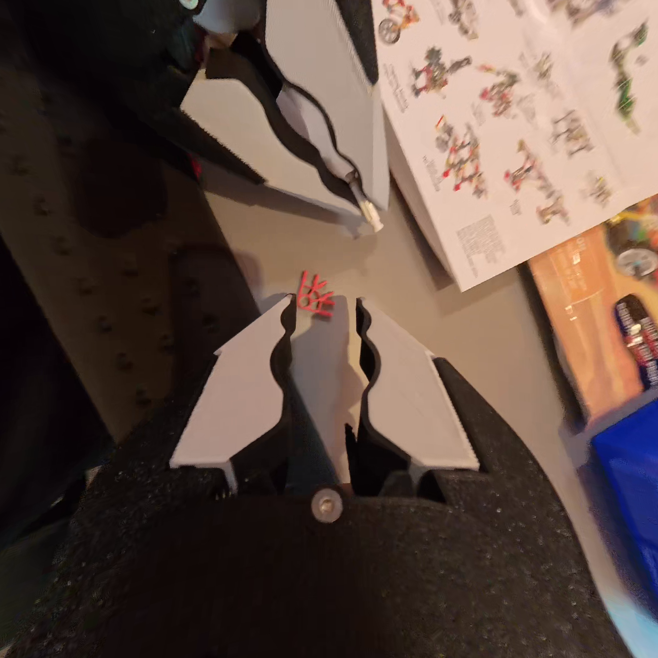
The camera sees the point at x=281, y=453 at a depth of 7 cm.
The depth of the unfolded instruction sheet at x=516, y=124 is 17 cm.
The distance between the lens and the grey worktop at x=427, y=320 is 19 cm.
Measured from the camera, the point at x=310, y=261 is 18 cm away.
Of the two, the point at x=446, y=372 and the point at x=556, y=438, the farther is the point at x=556, y=438.
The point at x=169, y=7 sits 8 cm from the camera.
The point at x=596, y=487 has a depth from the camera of 21 cm.
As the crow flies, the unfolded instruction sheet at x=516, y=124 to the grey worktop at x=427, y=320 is 13 cm.
